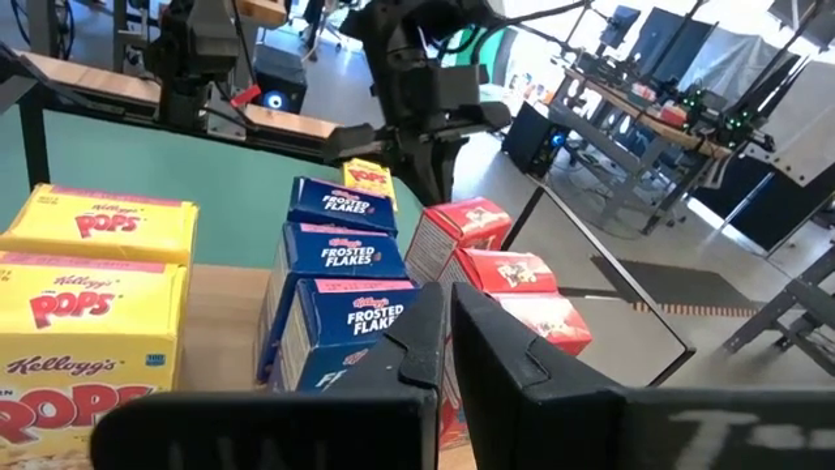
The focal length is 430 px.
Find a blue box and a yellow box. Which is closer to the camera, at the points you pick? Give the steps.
Blue box: pixel (326, 204), depth ~ 27.5 cm
Yellow box: pixel (91, 354), depth ~ 15.8 cm
Comparison: 15.8 < 27.5
Closer: yellow box
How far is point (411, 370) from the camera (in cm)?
6.3
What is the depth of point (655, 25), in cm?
352.5
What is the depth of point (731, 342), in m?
2.345
